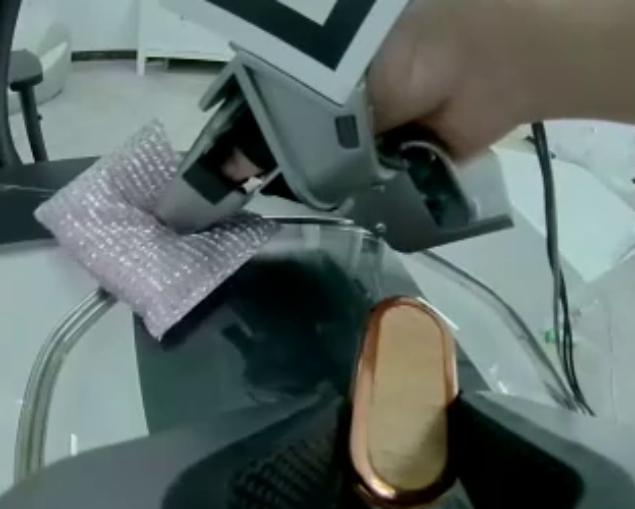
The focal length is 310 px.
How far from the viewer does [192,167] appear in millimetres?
144

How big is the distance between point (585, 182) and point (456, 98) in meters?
1.89

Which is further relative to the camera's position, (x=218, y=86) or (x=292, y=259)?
(x=292, y=259)

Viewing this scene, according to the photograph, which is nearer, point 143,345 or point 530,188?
point 143,345

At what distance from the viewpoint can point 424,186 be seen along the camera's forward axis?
0.13m

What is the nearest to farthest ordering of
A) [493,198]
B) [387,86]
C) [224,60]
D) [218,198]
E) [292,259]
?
[387,86] → [493,198] → [218,198] → [292,259] → [224,60]

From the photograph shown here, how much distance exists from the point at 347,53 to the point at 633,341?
235.1 centimetres

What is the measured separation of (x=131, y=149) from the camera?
181 mm

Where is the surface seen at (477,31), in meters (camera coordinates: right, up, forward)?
(0.053, 0.082, 0.085)

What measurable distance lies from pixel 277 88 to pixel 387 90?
3.9cm

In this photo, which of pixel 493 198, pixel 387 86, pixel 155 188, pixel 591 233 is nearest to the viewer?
pixel 387 86

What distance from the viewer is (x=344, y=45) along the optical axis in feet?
0.28

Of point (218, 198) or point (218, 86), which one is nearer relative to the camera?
point (218, 86)

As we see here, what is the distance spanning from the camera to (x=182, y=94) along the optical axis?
2.06m

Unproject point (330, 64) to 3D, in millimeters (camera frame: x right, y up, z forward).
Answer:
(2, 60, 89)

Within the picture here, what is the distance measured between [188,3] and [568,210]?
4.215ft

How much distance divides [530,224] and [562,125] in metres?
4.17

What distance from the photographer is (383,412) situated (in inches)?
3.23

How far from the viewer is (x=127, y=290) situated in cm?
16.9

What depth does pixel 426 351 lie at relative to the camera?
0.278 ft

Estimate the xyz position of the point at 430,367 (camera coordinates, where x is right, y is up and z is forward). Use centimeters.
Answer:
(3.1, -3.3, 8.1)

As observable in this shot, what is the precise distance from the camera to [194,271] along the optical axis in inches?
6.99

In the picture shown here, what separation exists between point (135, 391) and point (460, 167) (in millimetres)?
188
